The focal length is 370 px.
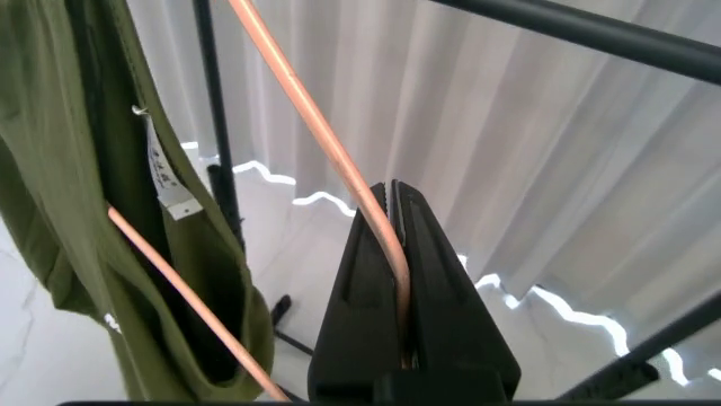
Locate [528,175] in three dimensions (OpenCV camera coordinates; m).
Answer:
(0.543, -0.084, 1.142)

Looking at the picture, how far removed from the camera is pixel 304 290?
1.334 metres

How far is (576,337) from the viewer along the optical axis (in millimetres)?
1318

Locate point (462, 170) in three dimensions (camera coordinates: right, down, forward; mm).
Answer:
(364, -107, 1254)

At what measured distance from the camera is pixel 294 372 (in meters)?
1.128

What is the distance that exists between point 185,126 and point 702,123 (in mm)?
1842

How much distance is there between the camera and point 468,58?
40.24 inches

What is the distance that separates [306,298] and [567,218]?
90.9cm

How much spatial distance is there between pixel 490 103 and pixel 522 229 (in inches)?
18.05

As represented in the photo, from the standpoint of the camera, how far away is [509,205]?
1.227 m

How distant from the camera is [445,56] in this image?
3.443 ft

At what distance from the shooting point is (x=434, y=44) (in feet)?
3.408

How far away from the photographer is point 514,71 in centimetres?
98.7

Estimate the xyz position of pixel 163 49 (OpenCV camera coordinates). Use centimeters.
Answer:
(-77.2, -61.2, 144.5)

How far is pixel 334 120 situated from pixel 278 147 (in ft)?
1.087

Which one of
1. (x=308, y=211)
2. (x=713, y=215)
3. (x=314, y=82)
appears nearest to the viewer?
(x=713, y=215)

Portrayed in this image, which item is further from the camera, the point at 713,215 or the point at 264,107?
the point at 264,107

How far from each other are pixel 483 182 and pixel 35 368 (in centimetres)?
150.8

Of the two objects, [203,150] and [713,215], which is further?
[203,150]

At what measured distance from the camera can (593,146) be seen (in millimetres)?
1004

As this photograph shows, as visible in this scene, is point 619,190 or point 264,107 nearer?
point 619,190

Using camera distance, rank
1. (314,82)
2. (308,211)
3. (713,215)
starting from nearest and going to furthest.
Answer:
(713,215) → (314,82) → (308,211)

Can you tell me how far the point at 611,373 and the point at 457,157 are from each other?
2.677 ft
